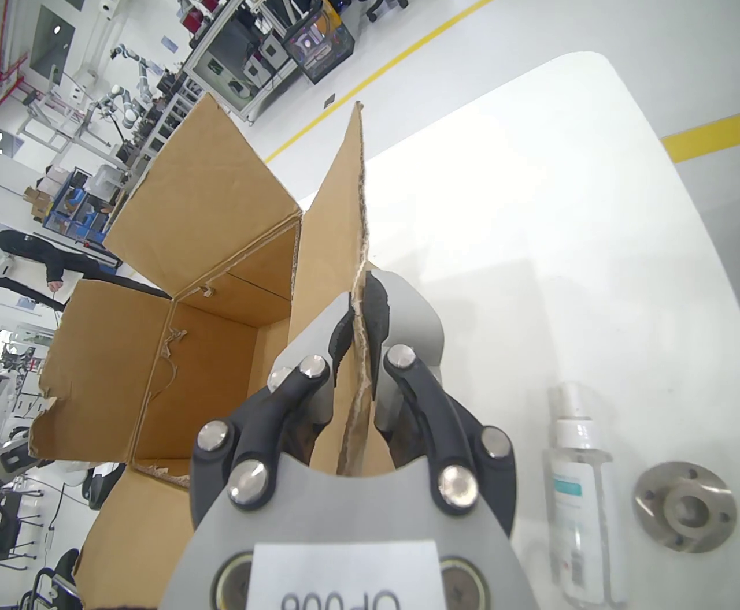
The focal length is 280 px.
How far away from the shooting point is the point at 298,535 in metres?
0.05

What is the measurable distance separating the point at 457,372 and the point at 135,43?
7.21m

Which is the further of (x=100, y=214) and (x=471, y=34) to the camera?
(x=100, y=214)

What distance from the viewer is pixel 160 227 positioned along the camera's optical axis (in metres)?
0.31

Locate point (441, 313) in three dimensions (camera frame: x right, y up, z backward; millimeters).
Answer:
(95, -21, -314)

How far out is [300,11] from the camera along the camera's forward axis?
7.368ft

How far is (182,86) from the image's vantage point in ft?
14.48

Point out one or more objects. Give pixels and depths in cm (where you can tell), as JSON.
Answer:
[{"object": "round metal flange", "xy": [682, 511]}, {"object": "small spray bottle", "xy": [580, 497], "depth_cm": 16.4}]

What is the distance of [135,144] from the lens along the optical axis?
4.08 metres

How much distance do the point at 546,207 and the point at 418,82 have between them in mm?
1696

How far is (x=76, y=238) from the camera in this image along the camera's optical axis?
4563 millimetres

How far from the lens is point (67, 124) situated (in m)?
4.15

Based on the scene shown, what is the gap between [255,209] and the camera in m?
0.27

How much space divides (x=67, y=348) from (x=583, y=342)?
530 mm

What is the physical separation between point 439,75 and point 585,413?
179.0cm

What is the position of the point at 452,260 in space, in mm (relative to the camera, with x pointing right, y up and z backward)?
(112, 41, -328)

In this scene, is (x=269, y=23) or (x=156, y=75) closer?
(x=269, y=23)

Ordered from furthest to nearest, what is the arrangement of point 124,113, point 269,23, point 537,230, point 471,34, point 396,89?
1. point 124,113
2. point 269,23
3. point 396,89
4. point 471,34
5. point 537,230
